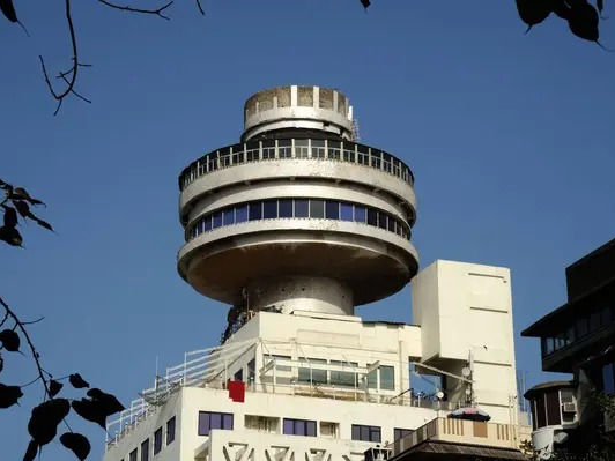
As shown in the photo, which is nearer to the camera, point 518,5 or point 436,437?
point 518,5

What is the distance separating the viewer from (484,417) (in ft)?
253

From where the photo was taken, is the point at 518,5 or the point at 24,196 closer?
the point at 518,5

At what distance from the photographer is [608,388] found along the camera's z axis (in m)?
58.3

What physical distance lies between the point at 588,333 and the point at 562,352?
234 centimetres

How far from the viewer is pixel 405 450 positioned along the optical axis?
243 feet

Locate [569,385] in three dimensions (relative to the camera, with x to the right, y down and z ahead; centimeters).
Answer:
(1181, 699, 6265)

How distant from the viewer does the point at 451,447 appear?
71.3 metres

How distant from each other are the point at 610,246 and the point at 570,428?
914cm

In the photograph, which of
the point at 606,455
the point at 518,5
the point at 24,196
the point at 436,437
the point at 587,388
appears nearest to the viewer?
the point at 518,5

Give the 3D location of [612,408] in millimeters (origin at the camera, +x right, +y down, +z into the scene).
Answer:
(9722, 5682, 44336)

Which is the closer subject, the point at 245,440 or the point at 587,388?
the point at 587,388

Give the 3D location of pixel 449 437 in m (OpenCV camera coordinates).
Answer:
(7.36, 10.76, 72.24)

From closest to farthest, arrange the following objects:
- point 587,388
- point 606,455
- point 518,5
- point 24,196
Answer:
1. point 518,5
2. point 24,196
3. point 606,455
4. point 587,388

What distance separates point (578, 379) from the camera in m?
62.6

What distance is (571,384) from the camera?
2468 inches

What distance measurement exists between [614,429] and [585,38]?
42864 millimetres

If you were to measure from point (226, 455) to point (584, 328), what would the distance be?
2394 cm

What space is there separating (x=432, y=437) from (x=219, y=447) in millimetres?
13772

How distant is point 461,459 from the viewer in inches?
2797

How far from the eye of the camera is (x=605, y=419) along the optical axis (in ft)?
189

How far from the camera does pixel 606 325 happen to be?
62895 millimetres

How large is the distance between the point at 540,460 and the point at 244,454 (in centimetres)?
2712
